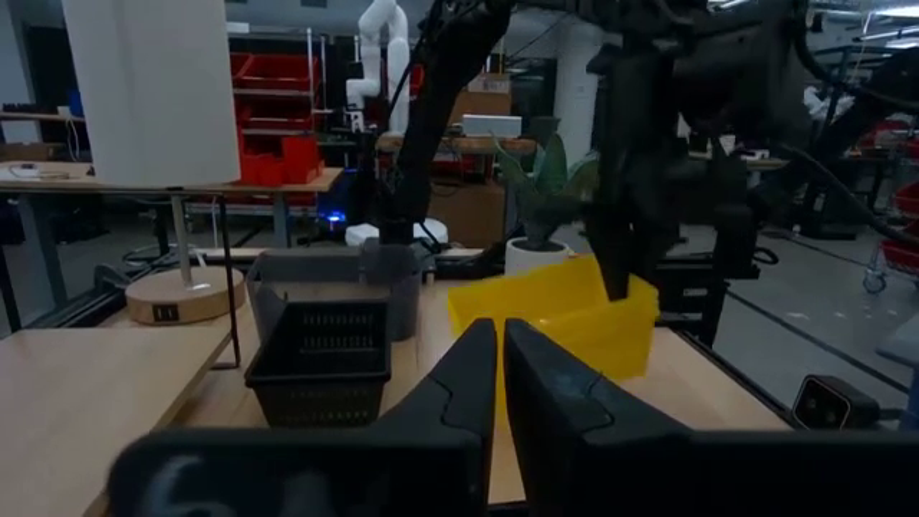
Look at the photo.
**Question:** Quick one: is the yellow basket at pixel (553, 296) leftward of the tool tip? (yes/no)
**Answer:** no

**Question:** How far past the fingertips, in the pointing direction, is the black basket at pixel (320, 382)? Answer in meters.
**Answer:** 0.219 m forward.

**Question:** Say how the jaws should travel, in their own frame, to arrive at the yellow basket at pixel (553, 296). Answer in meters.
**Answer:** You'd move 0.079 m right, 0.136 m down and 0.333 m forward.

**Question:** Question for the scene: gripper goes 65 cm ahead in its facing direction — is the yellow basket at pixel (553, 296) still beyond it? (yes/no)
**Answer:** no

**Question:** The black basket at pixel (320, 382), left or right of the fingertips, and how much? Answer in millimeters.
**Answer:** Close to 125 mm left.

